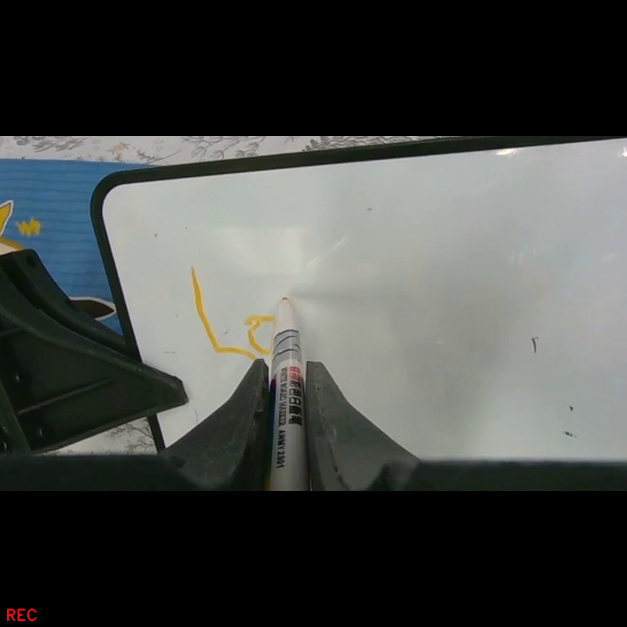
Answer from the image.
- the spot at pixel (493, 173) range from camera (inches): 7.6
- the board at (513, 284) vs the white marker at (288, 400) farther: board
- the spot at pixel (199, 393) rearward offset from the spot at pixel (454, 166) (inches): 2.4
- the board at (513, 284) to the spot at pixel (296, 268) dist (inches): 3.6
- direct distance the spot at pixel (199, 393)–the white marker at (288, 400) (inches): 5.6
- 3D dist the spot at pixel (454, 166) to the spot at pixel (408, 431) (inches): 5.0
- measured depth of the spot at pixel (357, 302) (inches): 8.7
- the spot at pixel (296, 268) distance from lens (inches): 8.6
